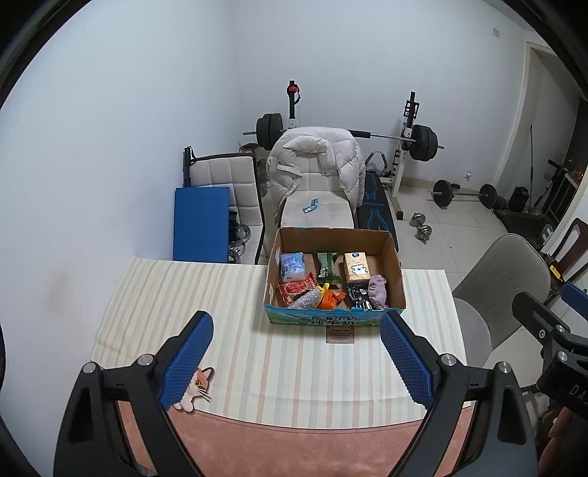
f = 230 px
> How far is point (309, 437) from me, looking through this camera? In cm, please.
37.8 cm or so.
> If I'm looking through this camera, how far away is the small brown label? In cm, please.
That's 54.8 cm.
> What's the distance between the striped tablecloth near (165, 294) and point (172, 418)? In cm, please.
Best guess: 39.4 cm.
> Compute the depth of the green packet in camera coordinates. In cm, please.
I'd estimate 63.1 cm.
